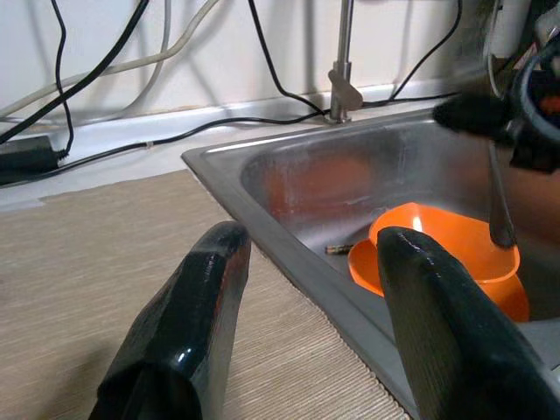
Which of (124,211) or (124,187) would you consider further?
(124,187)

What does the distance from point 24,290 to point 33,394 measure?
0.09 m

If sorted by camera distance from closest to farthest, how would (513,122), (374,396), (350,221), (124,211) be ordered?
(374,396) < (513,122) < (124,211) < (350,221)

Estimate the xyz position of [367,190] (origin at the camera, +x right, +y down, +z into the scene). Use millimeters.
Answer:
(143, -30, 596)

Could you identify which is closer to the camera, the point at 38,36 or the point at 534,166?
the point at 534,166

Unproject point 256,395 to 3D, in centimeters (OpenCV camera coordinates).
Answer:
(-1.1, 8.3, 15.5)

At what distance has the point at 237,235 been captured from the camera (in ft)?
0.30

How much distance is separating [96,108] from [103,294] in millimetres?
317

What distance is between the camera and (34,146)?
0.38 metres

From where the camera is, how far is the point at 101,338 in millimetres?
186

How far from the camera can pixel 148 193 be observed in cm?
34.5

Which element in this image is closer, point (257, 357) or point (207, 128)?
point (257, 357)

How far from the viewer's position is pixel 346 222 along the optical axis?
23.08 inches

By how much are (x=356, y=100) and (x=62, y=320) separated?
0.45 meters

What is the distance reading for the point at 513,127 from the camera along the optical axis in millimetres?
225

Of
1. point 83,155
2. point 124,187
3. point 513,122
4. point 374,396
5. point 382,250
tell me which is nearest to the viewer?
point 382,250

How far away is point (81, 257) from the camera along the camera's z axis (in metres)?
0.25

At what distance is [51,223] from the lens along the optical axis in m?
0.29

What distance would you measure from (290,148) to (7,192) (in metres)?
0.33

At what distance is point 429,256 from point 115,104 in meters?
0.47

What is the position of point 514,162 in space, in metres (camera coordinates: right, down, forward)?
(0.157, -0.031, 0.237)

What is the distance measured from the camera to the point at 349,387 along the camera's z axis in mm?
157
